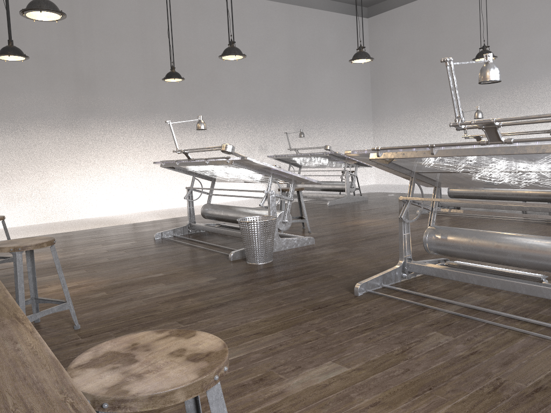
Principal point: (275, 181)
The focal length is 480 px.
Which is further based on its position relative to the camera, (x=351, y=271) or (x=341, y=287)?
(x=351, y=271)

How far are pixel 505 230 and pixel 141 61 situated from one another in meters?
6.84

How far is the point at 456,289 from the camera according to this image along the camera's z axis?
3.00 metres

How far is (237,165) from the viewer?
431 cm

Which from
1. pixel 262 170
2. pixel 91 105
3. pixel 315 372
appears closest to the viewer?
pixel 315 372

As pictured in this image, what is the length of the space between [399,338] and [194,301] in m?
1.36

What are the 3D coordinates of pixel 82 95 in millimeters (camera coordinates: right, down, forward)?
(-3346, -1486, 8265)

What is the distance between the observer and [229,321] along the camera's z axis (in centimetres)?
264

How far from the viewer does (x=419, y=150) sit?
2.66 m

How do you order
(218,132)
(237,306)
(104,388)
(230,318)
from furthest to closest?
(218,132) → (237,306) → (230,318) → (104,388)

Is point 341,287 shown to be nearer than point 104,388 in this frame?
No

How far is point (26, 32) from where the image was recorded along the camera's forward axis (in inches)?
305

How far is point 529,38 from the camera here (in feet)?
30.4

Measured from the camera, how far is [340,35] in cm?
1191

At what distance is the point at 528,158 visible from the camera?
7.80ft

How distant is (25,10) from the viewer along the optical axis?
335 cm

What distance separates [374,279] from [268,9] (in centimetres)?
875

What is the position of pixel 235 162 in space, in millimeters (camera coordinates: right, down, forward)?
(-361, -176, 4293)

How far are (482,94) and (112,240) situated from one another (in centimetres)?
814

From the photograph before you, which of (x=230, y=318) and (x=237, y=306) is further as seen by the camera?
(x=237, y=306)

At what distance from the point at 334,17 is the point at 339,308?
10287 millimetres

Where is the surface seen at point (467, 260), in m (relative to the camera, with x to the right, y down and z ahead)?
(1.50, 0.62, 3.74)

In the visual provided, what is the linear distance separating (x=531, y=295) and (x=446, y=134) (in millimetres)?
8856
